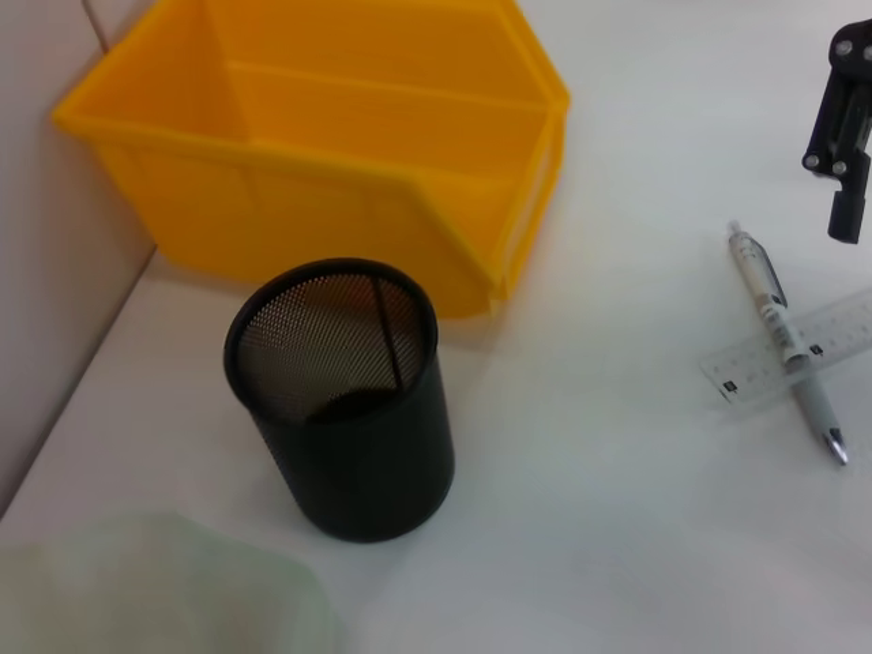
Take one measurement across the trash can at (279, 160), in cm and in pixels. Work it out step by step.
Physical size ≈ 24.5 cm
Opposite edges: (97, 160), (563, 160)
Apparent size = 563 − 97 = 466 px
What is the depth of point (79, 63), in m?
0.420
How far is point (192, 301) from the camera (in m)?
0.475
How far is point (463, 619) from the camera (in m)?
0.351
